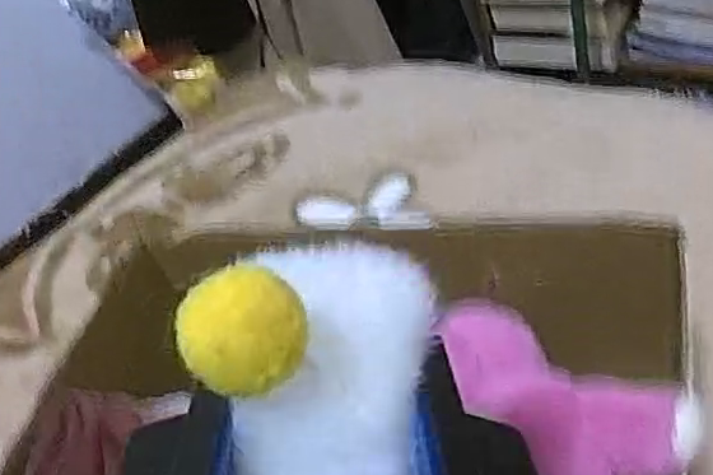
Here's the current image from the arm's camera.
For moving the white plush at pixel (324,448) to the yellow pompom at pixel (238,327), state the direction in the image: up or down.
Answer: up
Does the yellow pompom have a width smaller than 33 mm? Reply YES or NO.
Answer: YES.
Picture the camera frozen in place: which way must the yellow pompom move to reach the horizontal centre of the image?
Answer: right
